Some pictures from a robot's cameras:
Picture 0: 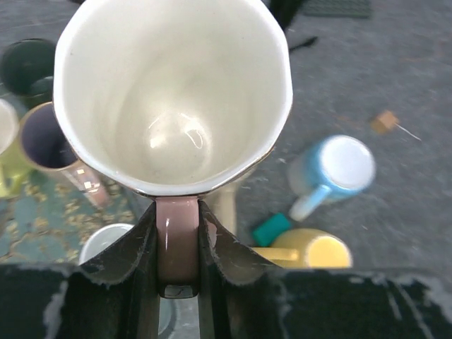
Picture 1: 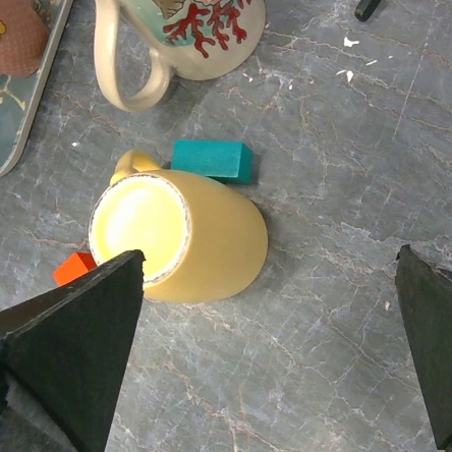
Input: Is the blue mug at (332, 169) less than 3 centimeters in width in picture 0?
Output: Nope.
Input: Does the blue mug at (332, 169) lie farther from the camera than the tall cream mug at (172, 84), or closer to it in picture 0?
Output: farther
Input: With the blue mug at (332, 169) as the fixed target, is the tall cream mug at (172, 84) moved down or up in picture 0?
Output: down
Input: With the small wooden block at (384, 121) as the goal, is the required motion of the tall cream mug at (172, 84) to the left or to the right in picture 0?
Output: right
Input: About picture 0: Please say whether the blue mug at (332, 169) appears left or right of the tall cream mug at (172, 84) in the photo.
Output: right
